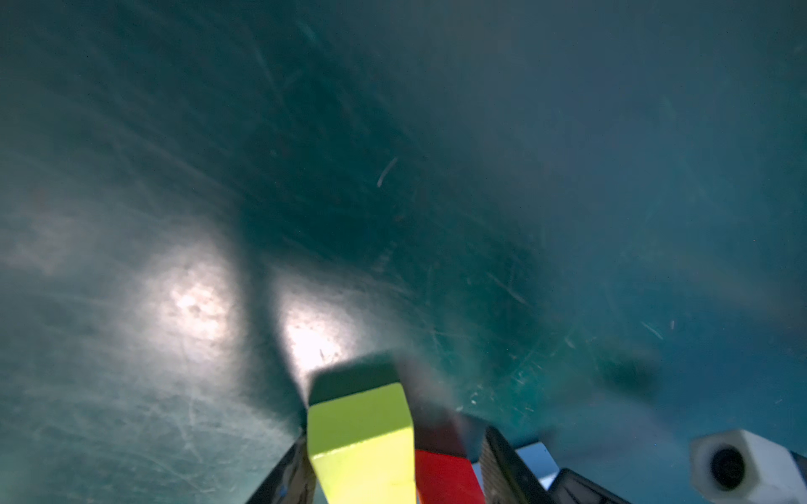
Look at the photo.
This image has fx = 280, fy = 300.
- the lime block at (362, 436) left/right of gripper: left
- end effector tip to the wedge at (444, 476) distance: 4.3 cm
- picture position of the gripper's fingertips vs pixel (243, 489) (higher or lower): higher
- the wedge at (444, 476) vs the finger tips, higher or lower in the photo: lower
